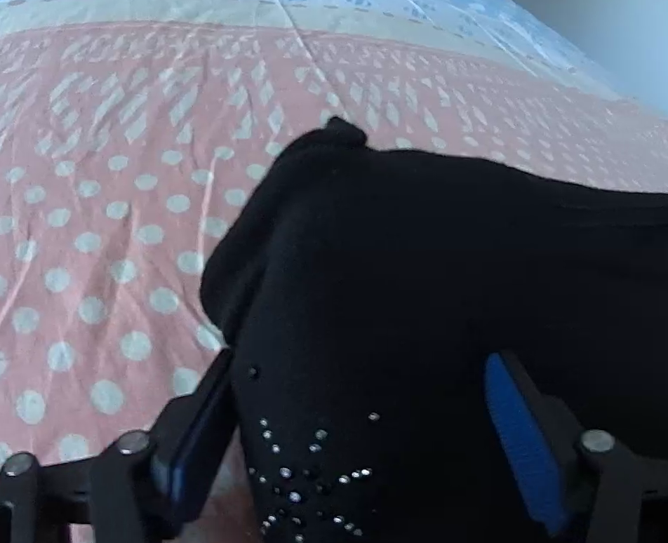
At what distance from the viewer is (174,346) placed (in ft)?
0.406

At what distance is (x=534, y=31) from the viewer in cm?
63.5

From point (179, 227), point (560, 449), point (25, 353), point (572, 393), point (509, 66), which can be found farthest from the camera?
point (509, 66)

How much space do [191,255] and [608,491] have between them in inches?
5.53

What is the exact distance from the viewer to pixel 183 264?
14.4cm

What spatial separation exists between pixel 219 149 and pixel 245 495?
14.2cm

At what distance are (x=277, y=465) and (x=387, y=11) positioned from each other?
0.441 metres

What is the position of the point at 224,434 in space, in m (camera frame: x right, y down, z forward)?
(-0.026, 0.039, 0.095)

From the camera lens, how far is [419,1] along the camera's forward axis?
471mm

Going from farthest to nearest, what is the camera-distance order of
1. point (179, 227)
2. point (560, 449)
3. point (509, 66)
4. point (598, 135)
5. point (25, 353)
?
point (509, 66)
point (598, 135)
point (179, 227)
point (25, 353)
point (560, 449)

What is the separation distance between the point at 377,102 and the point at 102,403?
0.220 meters

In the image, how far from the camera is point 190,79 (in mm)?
211

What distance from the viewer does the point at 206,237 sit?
0.153 m

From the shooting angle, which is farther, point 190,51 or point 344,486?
point 190,51

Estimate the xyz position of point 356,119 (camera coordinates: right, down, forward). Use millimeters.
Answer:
(12, -84, 227)

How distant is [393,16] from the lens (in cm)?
38.3

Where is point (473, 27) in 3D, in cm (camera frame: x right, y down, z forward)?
(17.7, -31.4, 46.6)

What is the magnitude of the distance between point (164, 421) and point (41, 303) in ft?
0.236

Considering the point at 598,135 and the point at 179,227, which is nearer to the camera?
the point at 179,227

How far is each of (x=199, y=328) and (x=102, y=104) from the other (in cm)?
13.3

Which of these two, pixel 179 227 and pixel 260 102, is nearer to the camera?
pixel 179 227

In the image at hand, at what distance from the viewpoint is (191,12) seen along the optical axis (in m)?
0.268

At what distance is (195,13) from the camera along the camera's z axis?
0.267 meters
